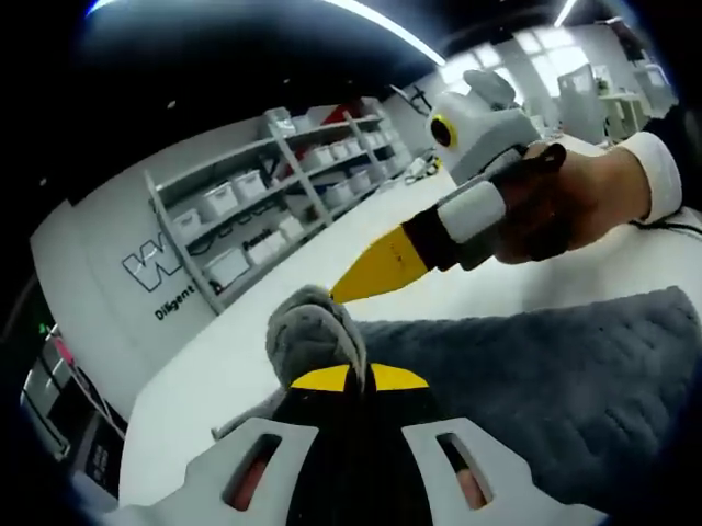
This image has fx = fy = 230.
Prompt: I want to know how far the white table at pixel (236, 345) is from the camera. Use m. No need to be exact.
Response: 0.40 metres or so.

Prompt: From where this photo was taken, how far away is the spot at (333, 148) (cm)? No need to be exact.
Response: Around 293 centimetres.

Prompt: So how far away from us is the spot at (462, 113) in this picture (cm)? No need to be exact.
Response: Depth: 12 centimetres.

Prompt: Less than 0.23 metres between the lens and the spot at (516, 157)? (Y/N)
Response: Y

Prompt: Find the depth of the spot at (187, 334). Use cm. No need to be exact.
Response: It's 183 centimetres away.

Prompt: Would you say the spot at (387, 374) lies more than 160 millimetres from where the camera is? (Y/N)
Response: N

